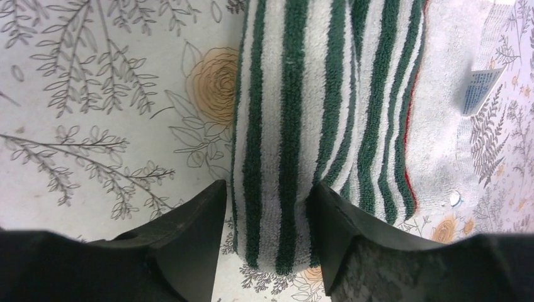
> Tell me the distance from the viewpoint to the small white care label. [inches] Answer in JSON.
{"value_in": 8}
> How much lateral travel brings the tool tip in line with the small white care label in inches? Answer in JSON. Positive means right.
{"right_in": 6}
